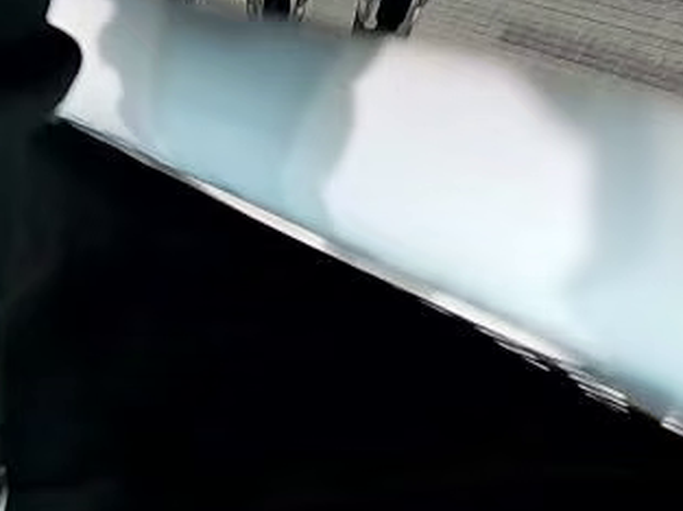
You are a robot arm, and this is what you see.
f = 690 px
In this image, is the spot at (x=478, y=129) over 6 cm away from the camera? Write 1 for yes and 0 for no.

1

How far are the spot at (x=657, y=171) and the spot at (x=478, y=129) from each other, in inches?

I'd say 0.9 in.

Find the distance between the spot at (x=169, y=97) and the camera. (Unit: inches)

About 4.7 in.

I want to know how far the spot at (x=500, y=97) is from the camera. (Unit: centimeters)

It's roughly 9.9 cm from the lens.

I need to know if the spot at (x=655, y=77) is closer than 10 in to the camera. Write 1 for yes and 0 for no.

0

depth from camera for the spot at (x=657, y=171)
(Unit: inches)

Looks like 3.6 in.

